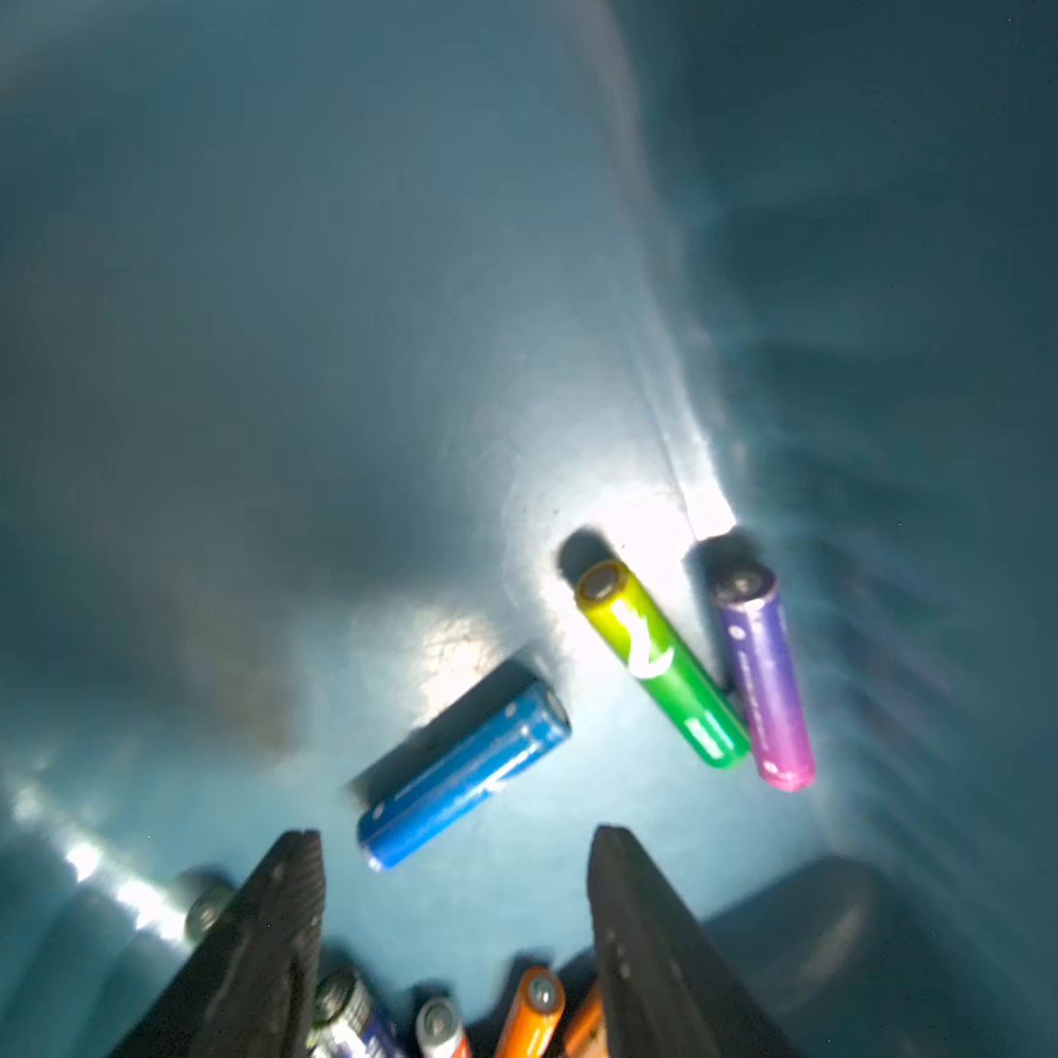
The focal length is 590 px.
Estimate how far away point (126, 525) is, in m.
0.089
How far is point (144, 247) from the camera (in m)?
0.075
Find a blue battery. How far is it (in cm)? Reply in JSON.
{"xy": [526, 729], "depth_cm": 10.3}
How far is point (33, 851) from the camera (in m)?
0.101
